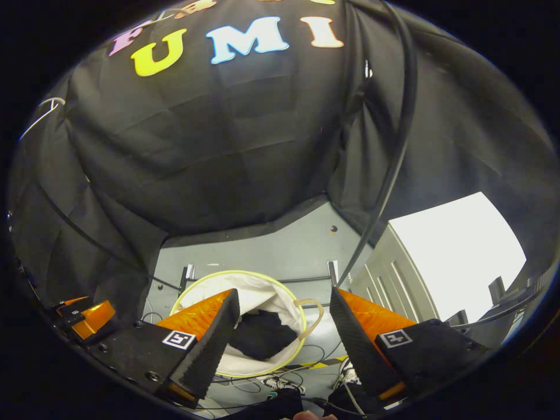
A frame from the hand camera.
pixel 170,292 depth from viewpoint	82 cm.
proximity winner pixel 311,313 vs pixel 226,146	Pixel 311,313.
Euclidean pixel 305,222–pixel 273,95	81 cm.
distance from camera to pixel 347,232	101 cm.
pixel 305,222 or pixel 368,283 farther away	Pixel 305,222.
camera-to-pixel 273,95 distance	66 cm.
